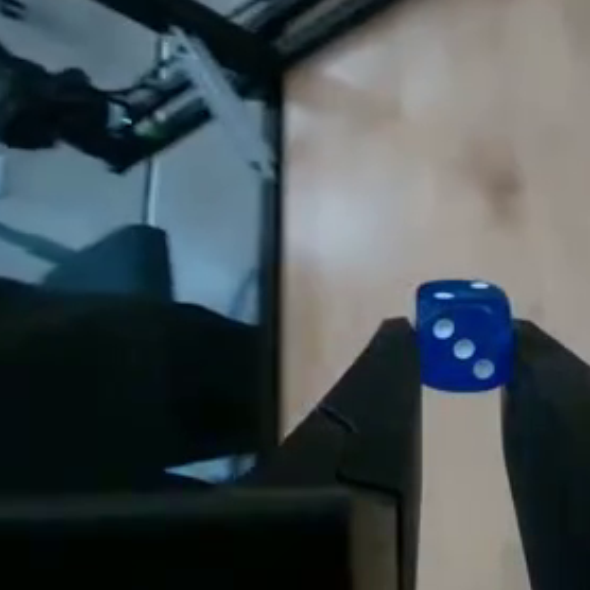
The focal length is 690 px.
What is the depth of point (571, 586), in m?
0.07
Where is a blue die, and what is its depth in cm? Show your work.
Position in the image: (463, 334)
Opposite edges: (465, 281), (465, 391)
Span in pixels = 391 − 281 = 110 px
True span ≈ 1.6 cm
Distance = focal length × true span / span in pixels = 690 × 1.6 / 110 = 10.0 cm
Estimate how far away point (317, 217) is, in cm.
56.7
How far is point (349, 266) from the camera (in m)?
0.53
